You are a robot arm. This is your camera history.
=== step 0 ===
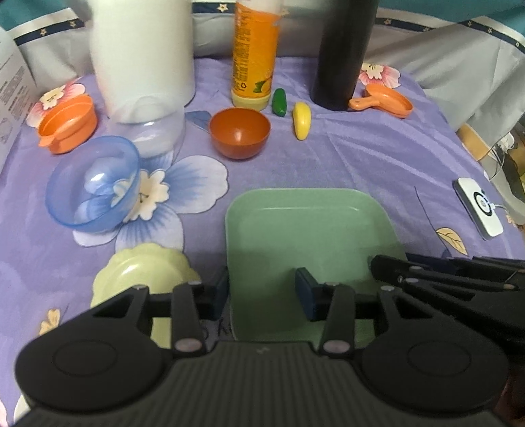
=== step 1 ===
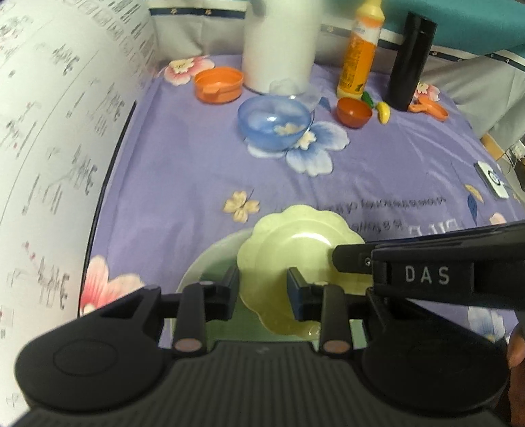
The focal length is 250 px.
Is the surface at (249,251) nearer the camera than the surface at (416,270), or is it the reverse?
surface at (416,270)

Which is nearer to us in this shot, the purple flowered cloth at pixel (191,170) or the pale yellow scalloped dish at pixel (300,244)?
pale yellow scalloped dish

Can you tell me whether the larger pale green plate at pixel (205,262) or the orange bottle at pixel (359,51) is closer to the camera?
larger pale green plate

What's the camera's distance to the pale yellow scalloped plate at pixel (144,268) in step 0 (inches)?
7.4

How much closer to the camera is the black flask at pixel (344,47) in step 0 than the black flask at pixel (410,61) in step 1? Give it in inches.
4.4

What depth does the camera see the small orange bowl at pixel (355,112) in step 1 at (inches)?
16.1

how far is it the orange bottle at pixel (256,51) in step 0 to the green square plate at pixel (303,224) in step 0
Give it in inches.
8.1

